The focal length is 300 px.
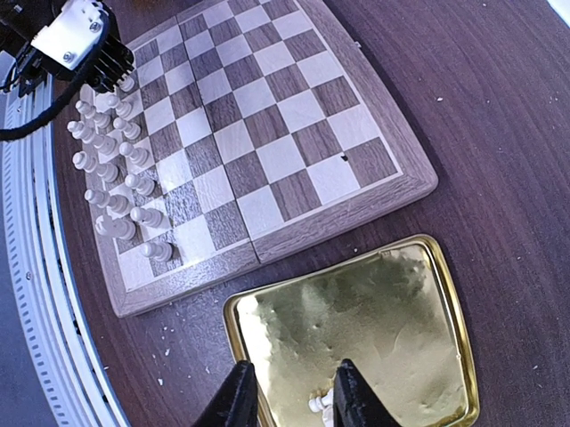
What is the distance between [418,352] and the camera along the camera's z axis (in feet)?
0.677

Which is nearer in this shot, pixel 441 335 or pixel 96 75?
pixel 96 75

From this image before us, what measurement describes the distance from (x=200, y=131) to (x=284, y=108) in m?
0.072

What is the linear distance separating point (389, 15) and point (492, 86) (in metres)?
0.131

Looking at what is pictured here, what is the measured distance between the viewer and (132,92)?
10.36 inches

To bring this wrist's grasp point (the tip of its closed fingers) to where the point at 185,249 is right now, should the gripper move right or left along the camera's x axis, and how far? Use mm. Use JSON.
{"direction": "left", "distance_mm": 82}

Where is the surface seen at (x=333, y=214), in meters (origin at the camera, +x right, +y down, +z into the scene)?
(0.031, 0.003, 0.210)

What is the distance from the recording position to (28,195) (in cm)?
29.5

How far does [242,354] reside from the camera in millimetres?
225

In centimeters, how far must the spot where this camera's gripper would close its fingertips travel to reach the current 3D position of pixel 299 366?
14.3

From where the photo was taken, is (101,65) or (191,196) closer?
(101,65)

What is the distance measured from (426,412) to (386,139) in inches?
8.85

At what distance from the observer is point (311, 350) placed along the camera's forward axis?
0.719ft

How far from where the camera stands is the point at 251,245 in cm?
21.6

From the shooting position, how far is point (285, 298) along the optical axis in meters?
0.229

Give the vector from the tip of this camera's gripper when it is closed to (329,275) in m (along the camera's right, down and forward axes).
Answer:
(0.029, -0.005, 0.135)

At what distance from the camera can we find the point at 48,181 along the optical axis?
0.962 feet

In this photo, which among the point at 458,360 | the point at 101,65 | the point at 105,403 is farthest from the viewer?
the point at 105,403

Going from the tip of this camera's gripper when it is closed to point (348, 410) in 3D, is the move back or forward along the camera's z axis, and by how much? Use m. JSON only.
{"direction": "back", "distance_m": 0.022}

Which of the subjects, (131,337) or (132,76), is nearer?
(131,337)

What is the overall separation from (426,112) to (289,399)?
0.272 metres

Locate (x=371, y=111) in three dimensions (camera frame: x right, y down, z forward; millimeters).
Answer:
(63, -76, 218)

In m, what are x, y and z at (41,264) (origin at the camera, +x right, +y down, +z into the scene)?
(-0.297, 0.064, 0.274)

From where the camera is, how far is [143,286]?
0.734 ft

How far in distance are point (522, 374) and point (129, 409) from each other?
0.377m

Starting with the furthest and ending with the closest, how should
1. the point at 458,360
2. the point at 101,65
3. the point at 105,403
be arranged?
the point at 105,403
the point at 458,360
the point at 101,65

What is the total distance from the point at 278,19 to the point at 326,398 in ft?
1.098
